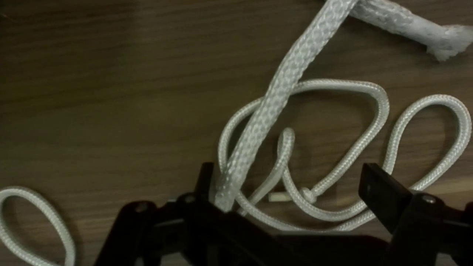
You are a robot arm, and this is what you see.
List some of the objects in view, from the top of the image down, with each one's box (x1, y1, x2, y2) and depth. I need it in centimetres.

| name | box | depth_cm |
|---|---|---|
| thick white braided rope | [215, 0, 357, 211] | 14.4 |
| thick white braided rope | [350, 0, 473, 61] | 15.3 |
| thin white cord | [0, 187, 76, 266] | 18.1 |

